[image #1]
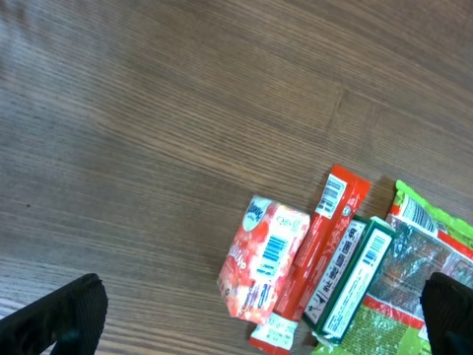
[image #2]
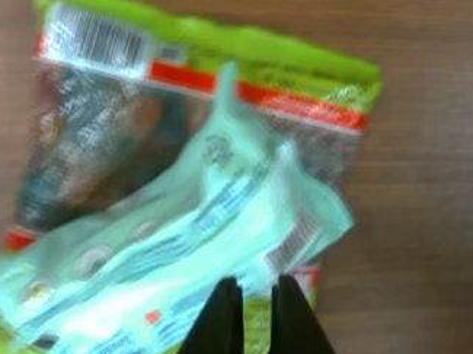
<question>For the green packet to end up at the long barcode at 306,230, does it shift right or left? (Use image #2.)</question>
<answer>right</answer>
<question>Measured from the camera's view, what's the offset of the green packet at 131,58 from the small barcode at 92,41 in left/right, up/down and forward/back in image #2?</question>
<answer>1.5 cm to the right, then 0.7 cm down, then 0.4 cm forward</answer>
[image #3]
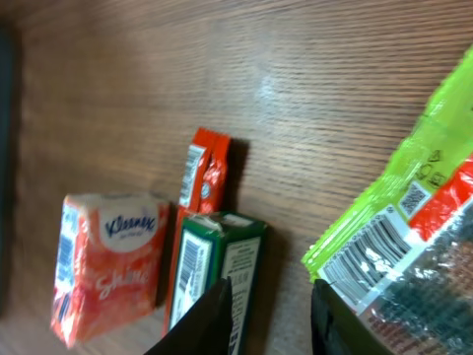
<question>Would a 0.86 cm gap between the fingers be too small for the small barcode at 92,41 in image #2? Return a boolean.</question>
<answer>true</answer>
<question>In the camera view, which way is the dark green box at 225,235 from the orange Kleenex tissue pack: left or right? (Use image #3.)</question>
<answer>right</answer>
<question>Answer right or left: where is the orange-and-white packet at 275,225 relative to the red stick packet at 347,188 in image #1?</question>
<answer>left</answer>
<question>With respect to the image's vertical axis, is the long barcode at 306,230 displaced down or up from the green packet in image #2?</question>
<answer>down</answer>
